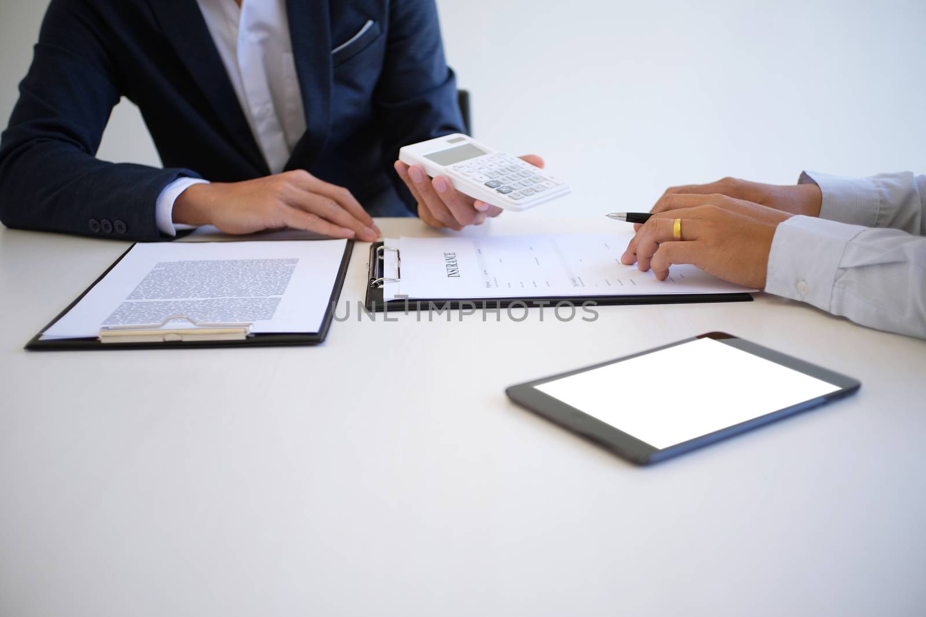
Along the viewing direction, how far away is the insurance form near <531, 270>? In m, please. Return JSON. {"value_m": 0.840}
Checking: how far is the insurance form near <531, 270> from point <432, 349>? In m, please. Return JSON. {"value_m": 0.161}
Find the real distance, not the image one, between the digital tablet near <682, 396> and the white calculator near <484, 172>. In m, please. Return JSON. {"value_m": 0.342}
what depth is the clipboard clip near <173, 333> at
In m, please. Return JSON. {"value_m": 0.717}
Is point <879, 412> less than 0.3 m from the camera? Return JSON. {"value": false}
